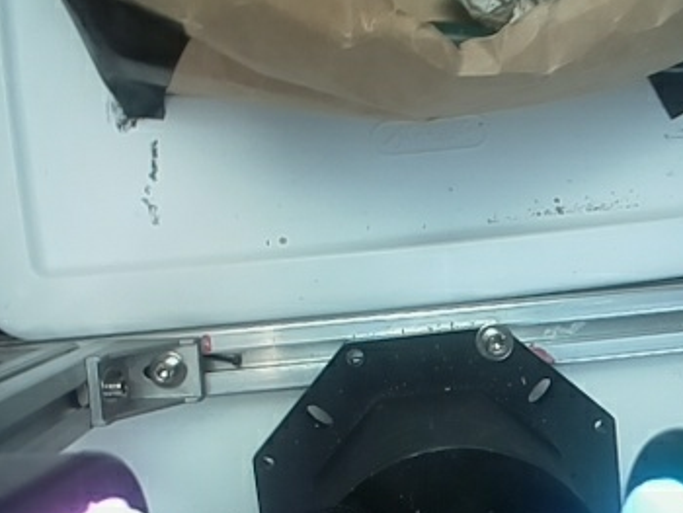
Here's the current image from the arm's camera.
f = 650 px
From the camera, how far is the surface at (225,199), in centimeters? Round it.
Around 30 centimeters.
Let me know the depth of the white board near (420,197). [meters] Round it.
Around 0.29 meters.
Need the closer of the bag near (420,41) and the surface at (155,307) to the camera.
The bag near (420,41).
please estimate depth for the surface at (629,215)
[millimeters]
Around 289 millimeters.
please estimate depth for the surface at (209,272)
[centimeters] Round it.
Around 30 centimeters.
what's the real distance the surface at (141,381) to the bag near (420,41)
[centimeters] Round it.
Around 21 centimeters.
